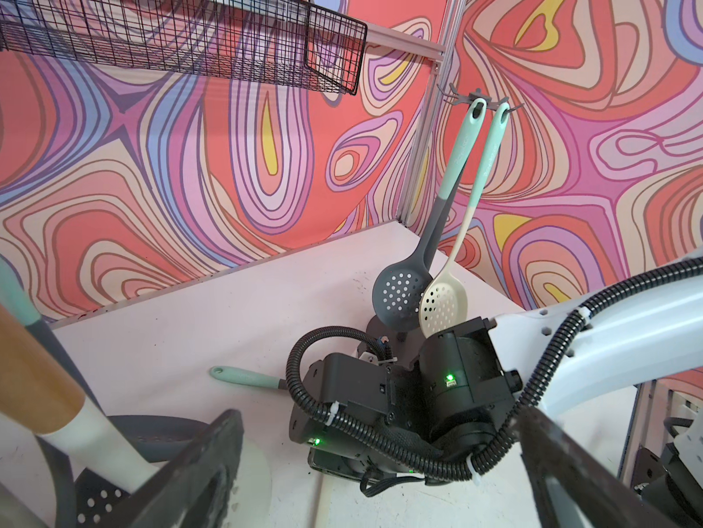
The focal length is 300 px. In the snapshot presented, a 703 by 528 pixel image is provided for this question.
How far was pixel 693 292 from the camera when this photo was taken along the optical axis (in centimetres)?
16.7

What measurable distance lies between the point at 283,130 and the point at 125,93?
0.25m

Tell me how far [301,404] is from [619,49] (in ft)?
2.50

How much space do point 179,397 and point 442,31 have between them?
920 mm

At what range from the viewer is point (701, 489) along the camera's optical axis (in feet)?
0.97

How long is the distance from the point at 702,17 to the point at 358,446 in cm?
76.6

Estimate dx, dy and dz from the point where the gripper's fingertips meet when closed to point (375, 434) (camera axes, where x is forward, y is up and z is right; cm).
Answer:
(11.0, -6.1, 0.8)

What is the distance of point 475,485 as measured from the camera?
39.2cm

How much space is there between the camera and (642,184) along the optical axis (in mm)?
512

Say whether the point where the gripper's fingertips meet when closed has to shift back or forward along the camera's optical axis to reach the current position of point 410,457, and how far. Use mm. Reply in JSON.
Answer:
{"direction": "forward", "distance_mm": 106}

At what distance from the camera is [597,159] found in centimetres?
55.8

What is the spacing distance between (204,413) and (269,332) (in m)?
0.15

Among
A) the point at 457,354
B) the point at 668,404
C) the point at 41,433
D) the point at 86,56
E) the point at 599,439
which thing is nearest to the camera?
the point at 41,433

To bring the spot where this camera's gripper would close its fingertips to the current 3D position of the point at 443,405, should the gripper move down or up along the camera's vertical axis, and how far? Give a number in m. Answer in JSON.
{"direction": "down", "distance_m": 0.045}

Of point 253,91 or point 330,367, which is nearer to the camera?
point 330,367

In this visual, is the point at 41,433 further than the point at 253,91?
No

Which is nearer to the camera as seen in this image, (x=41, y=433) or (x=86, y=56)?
(x=41, y=433)

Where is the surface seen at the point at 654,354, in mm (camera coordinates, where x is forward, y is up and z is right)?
(171, -54, 195)

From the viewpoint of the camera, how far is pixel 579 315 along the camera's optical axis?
0.620ft

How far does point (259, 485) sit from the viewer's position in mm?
284

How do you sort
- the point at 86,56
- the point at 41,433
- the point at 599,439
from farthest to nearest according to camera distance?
the point at 599,439
the point at 86,56
the point at 41,433

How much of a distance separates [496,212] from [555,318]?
24.86 inches

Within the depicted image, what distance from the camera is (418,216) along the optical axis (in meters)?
0.98

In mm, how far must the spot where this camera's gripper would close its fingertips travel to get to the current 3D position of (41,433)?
135

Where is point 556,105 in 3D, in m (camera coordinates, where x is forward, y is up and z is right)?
(0.592, 0.322, 0.446)

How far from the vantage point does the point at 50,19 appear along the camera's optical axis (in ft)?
1.25

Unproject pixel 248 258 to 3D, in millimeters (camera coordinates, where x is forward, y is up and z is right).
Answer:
(721, 12, -237)
